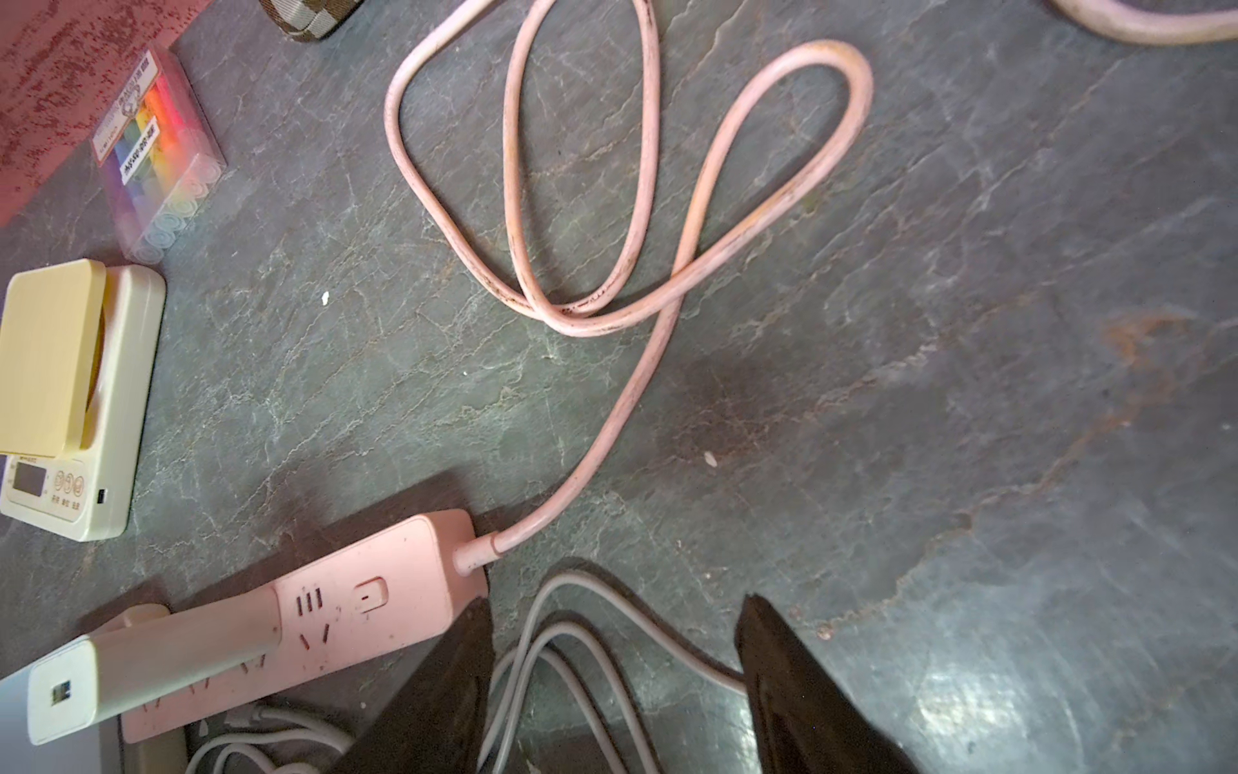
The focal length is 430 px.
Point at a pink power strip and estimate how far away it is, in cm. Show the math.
Location: (380, 595)
Opposite edges: (279, 578), (314, 677)
Size in the image = sqrt((314 - 279)**2 + (677 - 578)**2) = 105 px
Physical size ~ 4.4 cm
Distance = focal length * physical size / size in the image = 430 * 4.4 / 105 = 18.0 cm
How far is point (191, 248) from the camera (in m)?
0.309
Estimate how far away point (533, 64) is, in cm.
21.6
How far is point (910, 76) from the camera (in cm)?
15.6
